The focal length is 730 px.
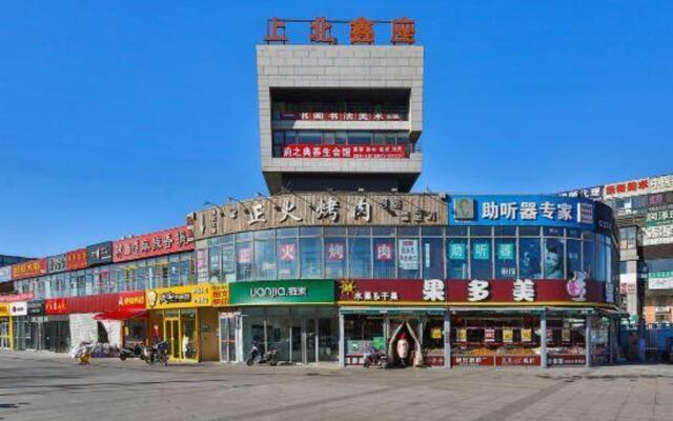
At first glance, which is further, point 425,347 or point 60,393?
point 425,347

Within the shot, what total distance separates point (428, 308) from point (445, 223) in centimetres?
413

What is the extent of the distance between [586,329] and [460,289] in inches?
251

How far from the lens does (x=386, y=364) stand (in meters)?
34.2

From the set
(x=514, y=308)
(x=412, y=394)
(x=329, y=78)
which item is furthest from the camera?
(x=329, y=78)

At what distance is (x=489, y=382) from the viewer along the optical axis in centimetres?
2717

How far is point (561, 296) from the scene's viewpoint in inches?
1367

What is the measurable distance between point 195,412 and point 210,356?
22141 mm

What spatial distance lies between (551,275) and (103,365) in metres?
24.3

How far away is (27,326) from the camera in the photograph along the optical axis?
66688 mm

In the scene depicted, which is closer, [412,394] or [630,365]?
[412,394]

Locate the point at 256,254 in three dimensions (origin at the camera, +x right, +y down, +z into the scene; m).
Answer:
(-4.08, 2.21, 37.19)

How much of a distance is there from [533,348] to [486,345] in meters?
2.22

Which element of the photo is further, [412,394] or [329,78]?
[329,78]

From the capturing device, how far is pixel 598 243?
36.8 m

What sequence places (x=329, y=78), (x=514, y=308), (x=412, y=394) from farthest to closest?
1. (x=329, y=78)
2. (x=514, y=308)
3. (x=412, y=394)

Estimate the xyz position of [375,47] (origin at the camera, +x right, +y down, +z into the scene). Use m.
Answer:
(2.65, -10.93, 49.38)

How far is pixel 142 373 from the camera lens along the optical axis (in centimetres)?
3394

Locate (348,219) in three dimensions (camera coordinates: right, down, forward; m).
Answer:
(0.59, 0.43, 35.53)

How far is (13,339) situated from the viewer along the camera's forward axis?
6956 centimetres

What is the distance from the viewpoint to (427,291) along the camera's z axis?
34.9 metres

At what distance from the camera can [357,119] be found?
49.7 meters

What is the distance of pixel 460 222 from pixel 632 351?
15.4m
